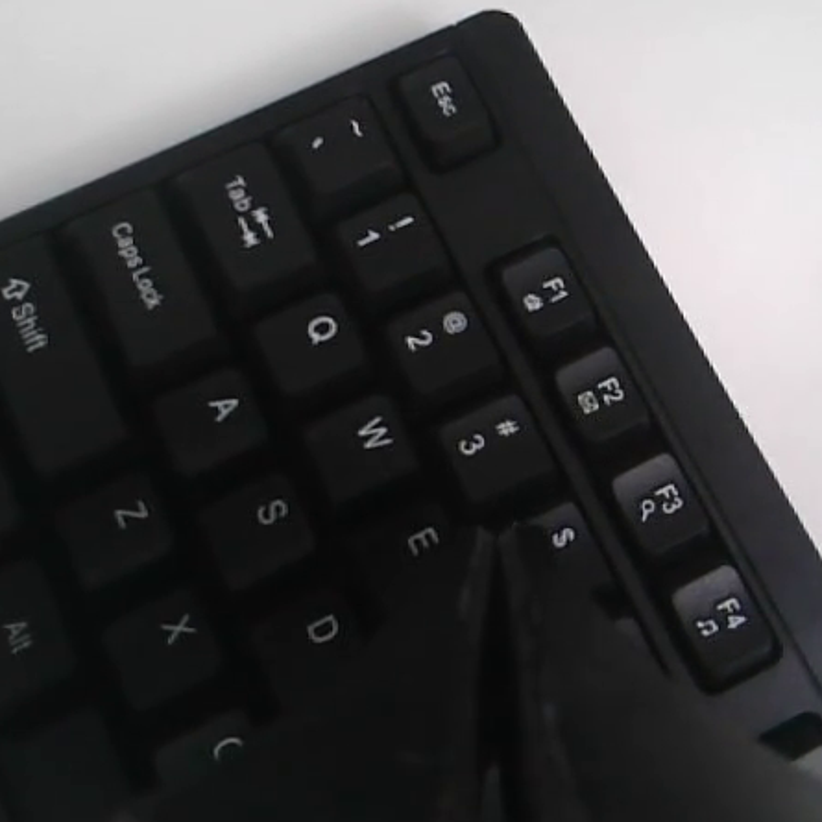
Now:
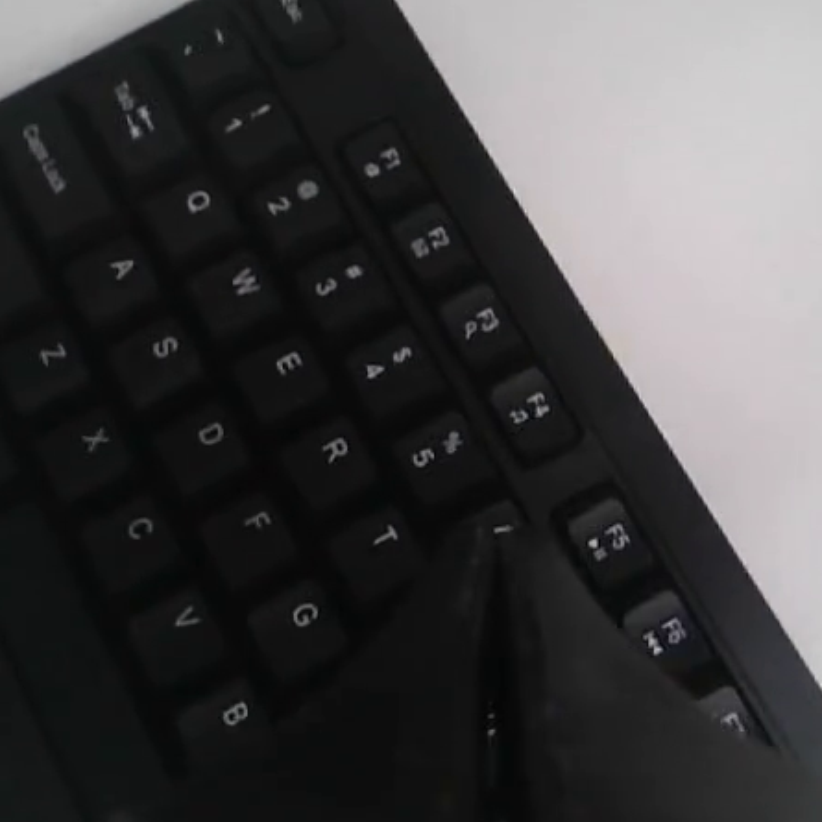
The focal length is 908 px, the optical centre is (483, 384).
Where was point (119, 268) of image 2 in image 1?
[220, 406]
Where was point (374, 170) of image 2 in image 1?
[535, 303]
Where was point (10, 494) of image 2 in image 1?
[66, 690]
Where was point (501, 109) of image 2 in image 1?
[663, 227]
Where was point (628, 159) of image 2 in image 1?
[811, 294]
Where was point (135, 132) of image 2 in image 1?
[250, 238]
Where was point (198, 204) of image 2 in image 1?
[321, 332]
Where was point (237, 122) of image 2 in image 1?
[372, 235]
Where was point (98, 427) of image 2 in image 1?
[184, 609]
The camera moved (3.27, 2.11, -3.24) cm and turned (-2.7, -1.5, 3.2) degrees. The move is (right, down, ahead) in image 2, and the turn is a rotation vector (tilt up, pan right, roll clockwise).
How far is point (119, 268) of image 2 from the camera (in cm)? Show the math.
Same point in image 1: (220, 406)
Lens distortion: small
With the camera's turn undone = (220, 406) rotated by (2.7, 1.5, -3.2) degrees = (246, 377)
Disparity in x = 246 - 119 = 127 px
Pixels from centre = 246 - 483 = -237 px
Depth = (focal length × move right - pixels from centre × move ahead) / disparity = (908 × 3.27 - (-237) × (-3.24)) / 127 = (2969.16 - 767.88) / 127 = 2201.28 / 127 = 17.3 cm
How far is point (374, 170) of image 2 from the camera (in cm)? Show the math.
Same point in image 1: (535, 303)
Lens distortion: small
With the camera's turn undone = (535, 303) rotated by (2.7, 1.5, -3.2) degrees = (553, 256)
Disparity in x = 553 - 374 = 179 px
Pixels from centre = 553 - 483 = 70 px
Depth = (focal length × move right - pixels from centre × move ahead) / disparity = (908 × 3.27 - 70 × (-3.24)) / 179 = (2969.16 - (-226.8)) / 179 = 3195.96 / 179 = 17.9 cm
